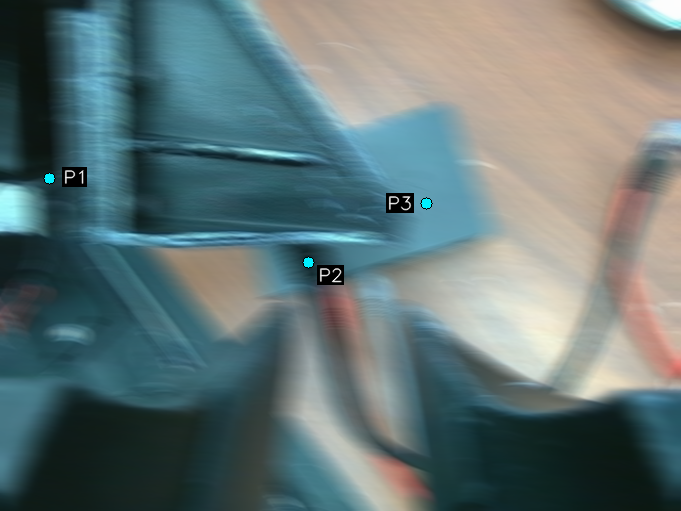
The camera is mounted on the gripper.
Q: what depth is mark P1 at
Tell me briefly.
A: The camera is 84 millimetres from mark P1.
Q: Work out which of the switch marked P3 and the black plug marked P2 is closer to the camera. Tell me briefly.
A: The black plug is nearer.
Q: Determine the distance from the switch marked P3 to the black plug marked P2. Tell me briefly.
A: Close to 171 millimetres.
